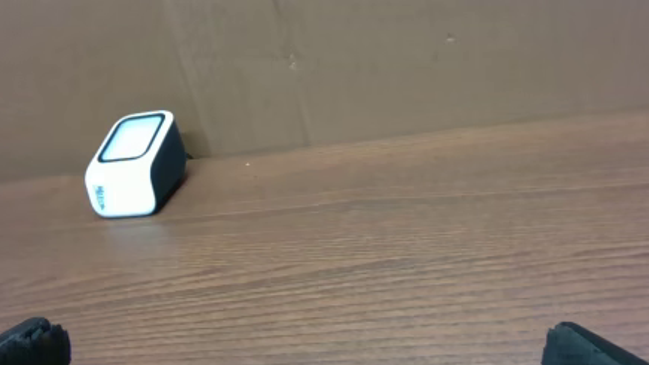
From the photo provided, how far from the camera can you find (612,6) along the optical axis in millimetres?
513

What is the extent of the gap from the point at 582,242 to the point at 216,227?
1.126 feet

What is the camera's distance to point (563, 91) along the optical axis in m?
0.567

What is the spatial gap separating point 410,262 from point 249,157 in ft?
1.099

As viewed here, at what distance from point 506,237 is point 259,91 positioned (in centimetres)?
37.0

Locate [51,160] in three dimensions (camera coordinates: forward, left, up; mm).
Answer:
(762, 439, 36)

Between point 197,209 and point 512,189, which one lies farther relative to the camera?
point 197,209

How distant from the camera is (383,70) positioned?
1.944 feet

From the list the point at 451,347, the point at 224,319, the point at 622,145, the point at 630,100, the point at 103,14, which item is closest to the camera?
the point at 451,347

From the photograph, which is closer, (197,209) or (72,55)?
(197,209)

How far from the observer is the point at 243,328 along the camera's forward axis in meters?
0.370

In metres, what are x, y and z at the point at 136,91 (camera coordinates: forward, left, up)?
(0.670, 0.265, 0.128)

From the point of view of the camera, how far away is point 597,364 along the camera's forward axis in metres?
0.080

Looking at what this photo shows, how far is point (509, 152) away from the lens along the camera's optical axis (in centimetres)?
53.1

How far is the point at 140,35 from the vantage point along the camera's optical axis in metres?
0.625

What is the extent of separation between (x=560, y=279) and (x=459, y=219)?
0.106m

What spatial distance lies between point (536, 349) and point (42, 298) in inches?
16.94

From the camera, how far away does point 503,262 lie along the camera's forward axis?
1.241 feet

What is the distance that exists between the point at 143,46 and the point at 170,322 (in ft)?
1.305

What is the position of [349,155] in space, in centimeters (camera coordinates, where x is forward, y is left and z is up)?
(60.4, -3.0, 3.4)

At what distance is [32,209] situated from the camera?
65.4 cm

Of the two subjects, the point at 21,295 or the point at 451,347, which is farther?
the point at 21,295

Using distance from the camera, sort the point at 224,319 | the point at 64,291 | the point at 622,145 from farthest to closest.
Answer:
1. the point at 622,145
2. the point at 64,291
3. the point at 224,319
